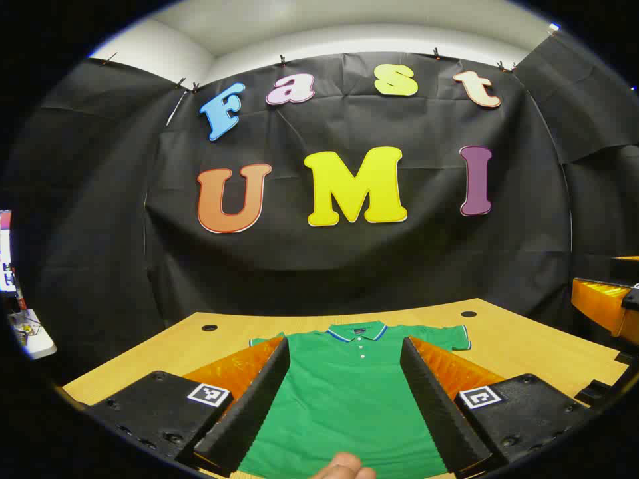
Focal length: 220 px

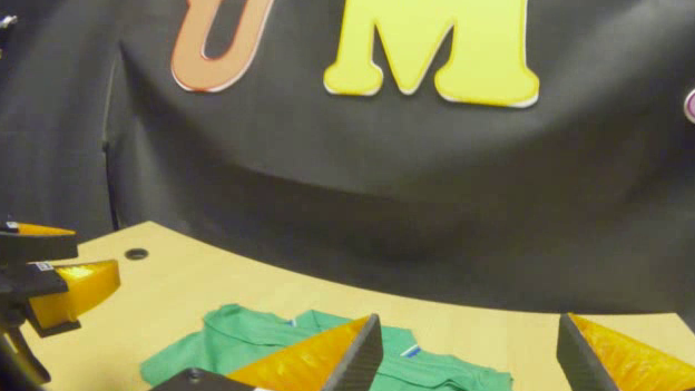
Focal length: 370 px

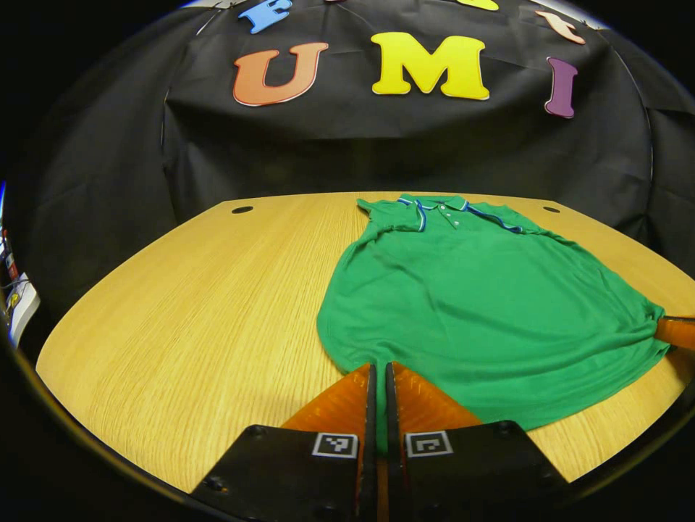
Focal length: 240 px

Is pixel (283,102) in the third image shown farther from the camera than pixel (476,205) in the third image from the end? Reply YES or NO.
NO

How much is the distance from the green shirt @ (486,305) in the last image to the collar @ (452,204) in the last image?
12.3 inches

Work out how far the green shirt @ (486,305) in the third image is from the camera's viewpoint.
7.3 inches

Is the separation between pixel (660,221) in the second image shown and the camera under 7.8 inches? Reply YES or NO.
NO

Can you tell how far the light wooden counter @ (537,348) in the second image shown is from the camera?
15.5 inches

